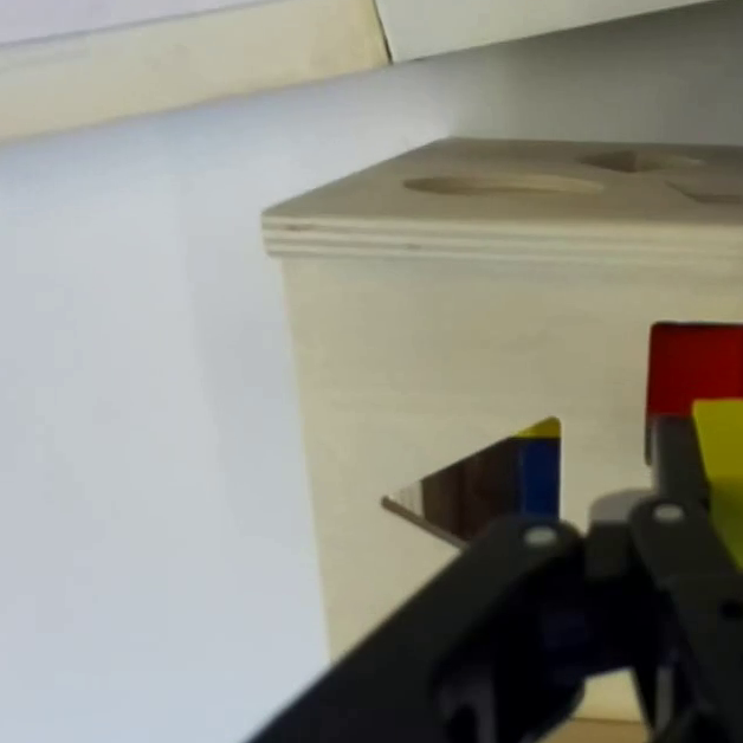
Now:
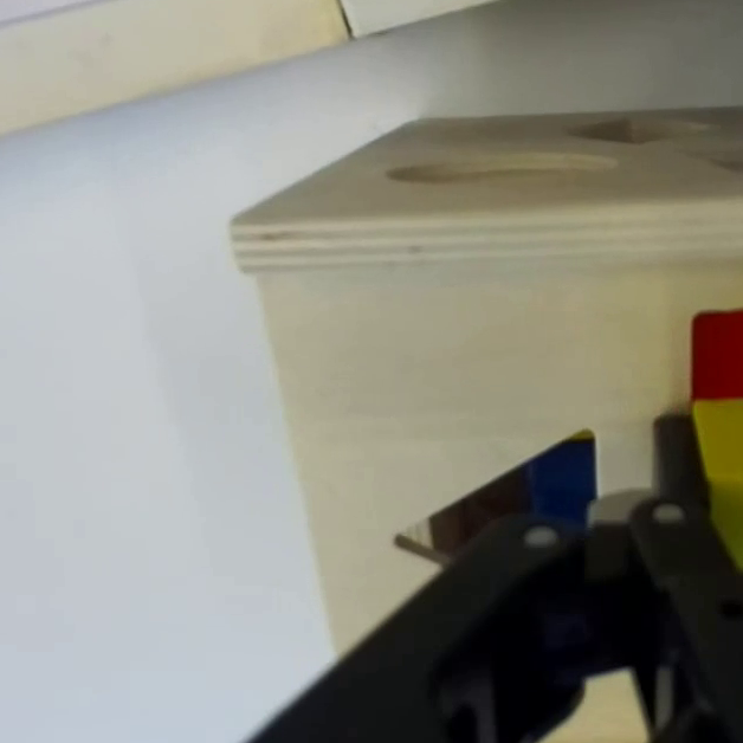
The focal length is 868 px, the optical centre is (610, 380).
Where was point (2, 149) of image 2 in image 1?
[82, 139]
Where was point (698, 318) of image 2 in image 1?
[656, 328]
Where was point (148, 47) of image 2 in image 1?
[215, 60]
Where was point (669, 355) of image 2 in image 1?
[633, 360]
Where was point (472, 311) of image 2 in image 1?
[462, 304]
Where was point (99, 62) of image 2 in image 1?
[173, 69]
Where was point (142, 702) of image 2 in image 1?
[155, 654]
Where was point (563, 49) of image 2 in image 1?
[583, 84]
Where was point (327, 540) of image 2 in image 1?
[324, 496]
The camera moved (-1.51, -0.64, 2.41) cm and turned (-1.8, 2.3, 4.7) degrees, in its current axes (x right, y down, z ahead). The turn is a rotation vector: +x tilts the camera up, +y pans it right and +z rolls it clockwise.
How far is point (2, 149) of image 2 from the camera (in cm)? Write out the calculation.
Match in image 1: (82, 139)
Lens distortion: small
With the camera's turn undone = (82, 139) rotated by (1.8, -2.3, -4.7) degrees = (8, 150)
Parallax in x = 8 - 2 = 6 px, too small to triangulate
Estimated depth: about 27.5 cm
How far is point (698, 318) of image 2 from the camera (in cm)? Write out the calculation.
Match in image 1: (656, 328)
Lens distortion: small
With the camera's turn undone = (656, 328) rotated by (1.8, -2.3, -4.7) degrees = (616, 299)
Parallax in x = 616 - 698 = -82 px
Pixels from centre = 616 - 610 = 6 px
Depth = (focal length * move right - pixels from centre * move ahead) / parallax = (868 * (-1.51) - 6 * 2.41) / (-82) = (-1310.68 - 14.46) / (-82) = -1325.14 / (-82) = 16.2 cm
